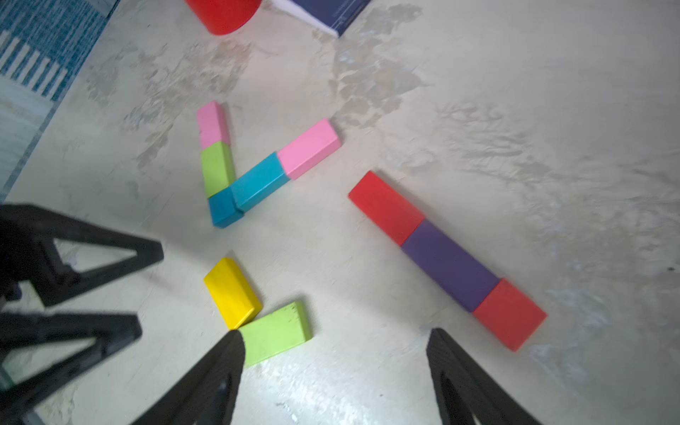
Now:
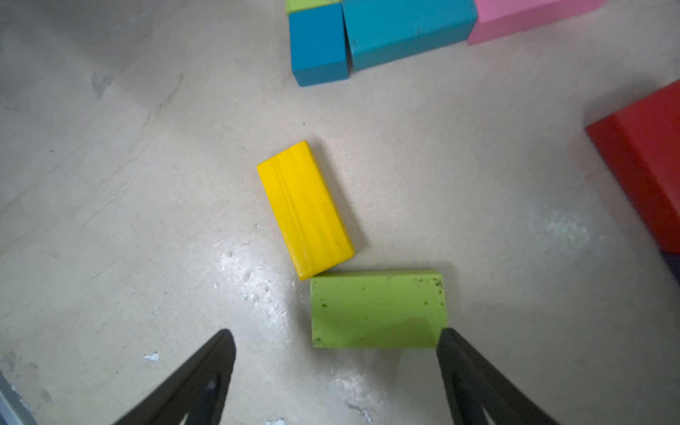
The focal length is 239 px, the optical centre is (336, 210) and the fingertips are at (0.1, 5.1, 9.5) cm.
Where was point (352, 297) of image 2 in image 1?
[256, 331]
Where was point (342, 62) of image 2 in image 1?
[235, 212]
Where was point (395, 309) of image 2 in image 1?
[276, 329]
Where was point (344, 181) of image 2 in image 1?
[250, 270]
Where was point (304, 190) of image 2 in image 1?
[226, 282]
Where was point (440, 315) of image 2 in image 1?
[297, 324]
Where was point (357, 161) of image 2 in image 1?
[255, 256]
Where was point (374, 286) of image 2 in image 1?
[266, 321]
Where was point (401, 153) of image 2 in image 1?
[275, 244]
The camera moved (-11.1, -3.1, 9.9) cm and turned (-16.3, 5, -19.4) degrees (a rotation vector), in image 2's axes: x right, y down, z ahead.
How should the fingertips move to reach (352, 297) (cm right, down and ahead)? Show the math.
Match in image 1: (256, 331)
Lens distortion: small
Corrected for the turn = (256, 331) rotated by (16.3, -5, 19.4) degrees = (216, 224)
Parallax in x = 216 - 352 = -136 px
Pixels from centre = 216 - 336 = -120 px
Depth = (focal length * move right - pixels from centre * move ahead) / parallax = (239 * (-11.1) - (-120) * 9.9) / (-136) = (-2652.9 - (-1188)) / (-136) = -1464.9 / (-136) = 10.8 cm
Right of the camera: about 0.7 cm
Down from the camera: about 3.6 cm
Offset = (right, down, depth) - fingertips = (0.7, 3.6, 10.8) - (0.1, 5.1, 9.5) = (0.6, -1.5, 1.3) cm
Would the fingertips close on that exact spot? no
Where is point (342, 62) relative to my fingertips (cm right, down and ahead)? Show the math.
Match in image 1: (235, 212)
Lens distortion: small
Corrected for the turn = (235, 212) rotated by (16.3, -5, 19.4) degrees = (220, 100)
Parallax in x = 220 - 342 = -122 px
Pixels from centre = 220 - 336 = -116 px
Depth = (focal length * move right - pixels from centre * move ahead) / parallax = (239 * (-11.1) - (-116) * 9.9) / (-122) = (-2652.9 - (-1148.4)) / (-122) = -1504.5 / (-122) = 12.3 cm
Right of the camera: about 0.3 cm
Down from the camera: about -7.1 cm
Offset = (right, down, depth) - fingertips = (0.3, -7.1, 12.3) - (0.1, 5.1, 9.5) = (0.2, -12.2, 2.8) cm
Would the fingertips close on that exact spot? no
